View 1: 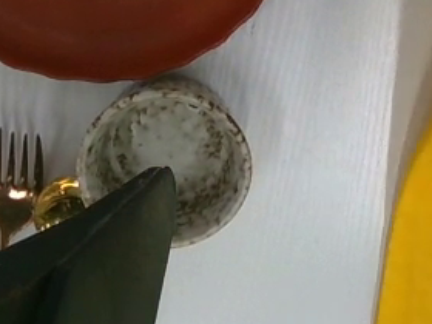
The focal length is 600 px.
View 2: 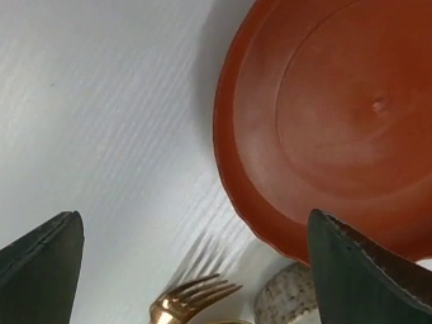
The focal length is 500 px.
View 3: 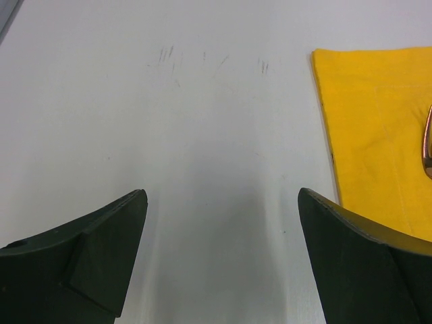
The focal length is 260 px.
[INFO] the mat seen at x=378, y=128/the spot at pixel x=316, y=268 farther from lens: mat seen at x=378, y=128
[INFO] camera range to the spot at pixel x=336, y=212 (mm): 104
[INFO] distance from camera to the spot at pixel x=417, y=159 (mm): 201
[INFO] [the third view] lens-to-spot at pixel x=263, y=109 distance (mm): 222
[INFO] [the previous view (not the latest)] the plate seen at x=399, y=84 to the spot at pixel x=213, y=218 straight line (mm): 111
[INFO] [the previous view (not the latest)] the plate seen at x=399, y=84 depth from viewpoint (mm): 238
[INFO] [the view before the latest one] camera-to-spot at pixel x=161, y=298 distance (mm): 267
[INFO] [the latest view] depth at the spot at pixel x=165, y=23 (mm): 266
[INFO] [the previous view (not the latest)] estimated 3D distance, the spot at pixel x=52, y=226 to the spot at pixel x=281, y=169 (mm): 140
